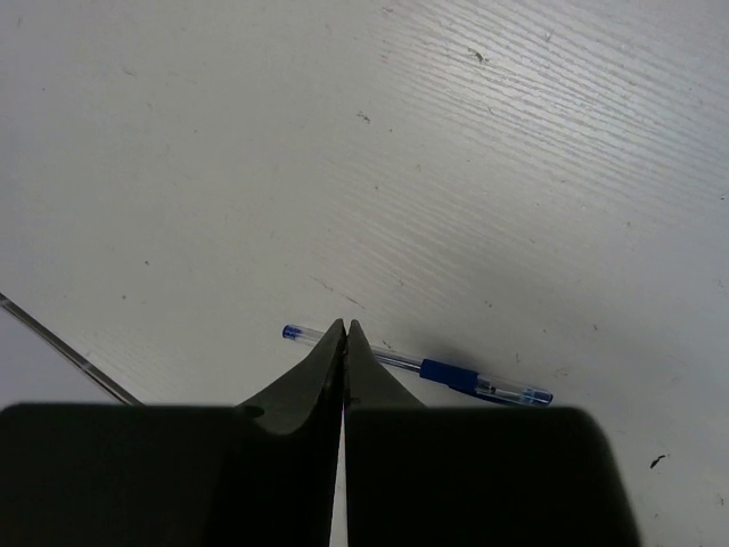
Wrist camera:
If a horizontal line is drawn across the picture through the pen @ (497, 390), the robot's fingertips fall above it.
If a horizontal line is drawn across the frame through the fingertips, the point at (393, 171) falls above it.
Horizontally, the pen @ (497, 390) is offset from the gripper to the right.
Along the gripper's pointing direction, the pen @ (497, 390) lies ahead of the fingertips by 1.9 centimeters.
